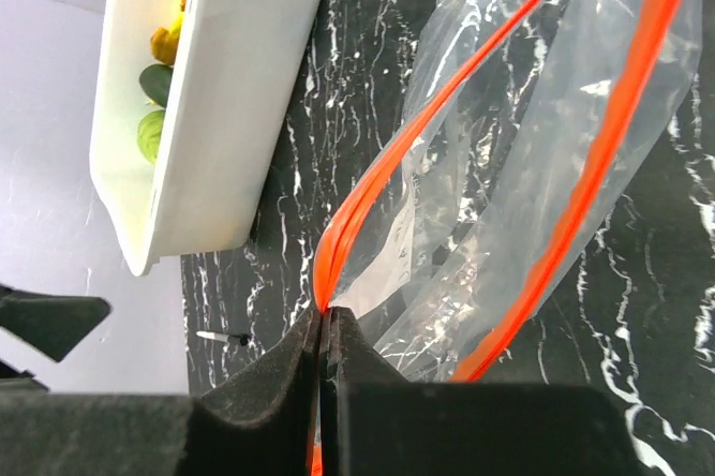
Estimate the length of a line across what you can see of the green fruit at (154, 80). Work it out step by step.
Real size ≈ 4.8 cm
Endpoints: (152, 99), (157, 64)
Size in pixels = √((157 − 152)² + (99 − 64)²) = 35 px
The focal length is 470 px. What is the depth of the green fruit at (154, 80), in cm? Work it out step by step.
Distance from the camera = focal length × real size ÷ size in pixels = 470 × 4.8 ÷ 35 = 64.5 cm
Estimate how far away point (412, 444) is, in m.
0.03
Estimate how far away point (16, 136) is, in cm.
72.1
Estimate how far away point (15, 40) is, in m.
0.73
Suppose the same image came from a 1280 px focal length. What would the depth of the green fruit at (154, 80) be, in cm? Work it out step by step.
Distance from the camera = focal length × real size ÷ size in pixels = 1280 × 4.8 ÷ 35 = 175.5 cm
